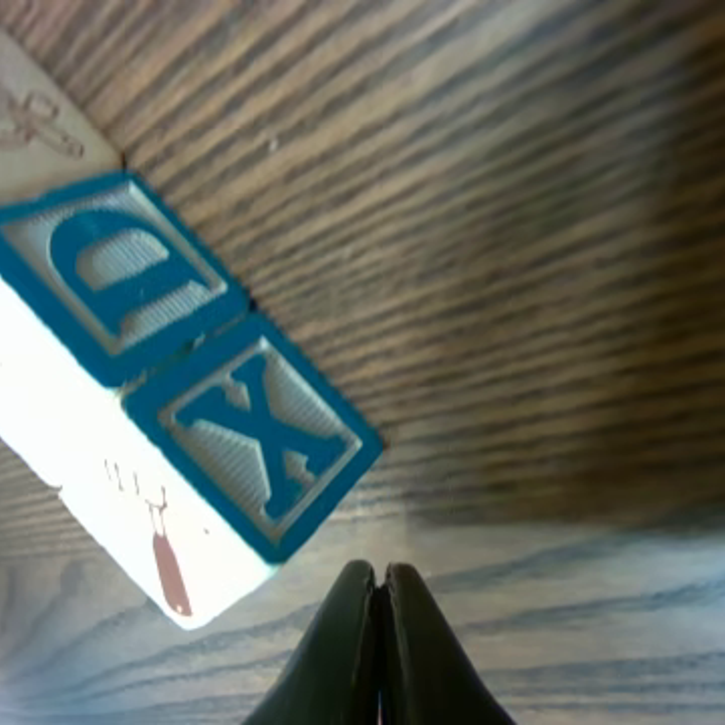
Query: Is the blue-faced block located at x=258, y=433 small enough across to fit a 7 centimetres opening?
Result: yes
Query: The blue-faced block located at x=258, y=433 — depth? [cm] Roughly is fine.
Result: 9 centimetres or so.
